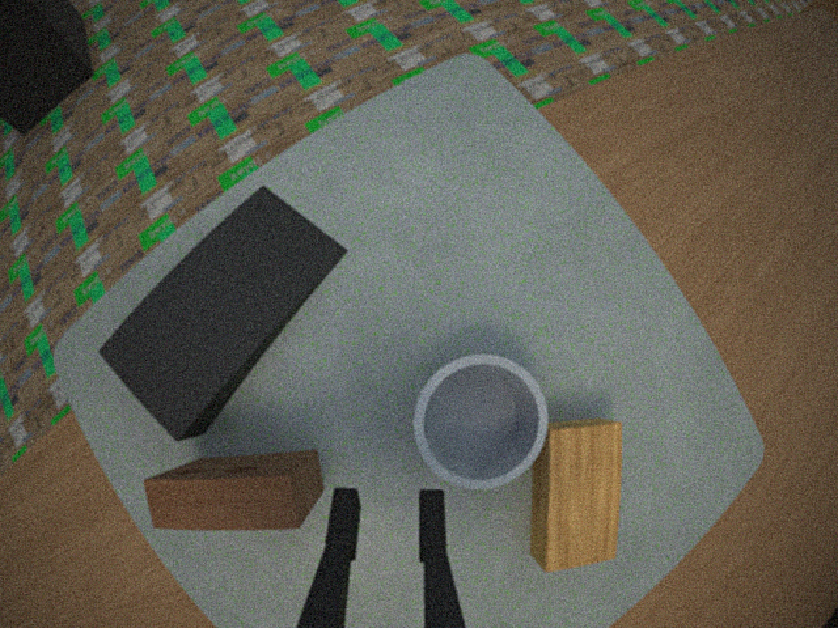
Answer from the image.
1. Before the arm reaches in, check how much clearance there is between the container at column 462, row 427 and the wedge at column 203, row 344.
8.8 centimetres
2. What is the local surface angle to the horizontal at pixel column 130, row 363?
14°
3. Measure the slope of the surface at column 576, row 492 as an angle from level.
0°
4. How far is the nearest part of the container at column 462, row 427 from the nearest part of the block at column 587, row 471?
0.5 centimetres
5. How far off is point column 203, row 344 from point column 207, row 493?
8.9 centimetres
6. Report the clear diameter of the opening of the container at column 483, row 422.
6.1 centimetres
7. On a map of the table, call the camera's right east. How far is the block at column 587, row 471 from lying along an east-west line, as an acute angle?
89°
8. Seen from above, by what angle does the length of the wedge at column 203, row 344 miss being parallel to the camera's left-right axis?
52°
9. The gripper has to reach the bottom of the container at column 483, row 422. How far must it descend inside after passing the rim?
3.5 centimetres
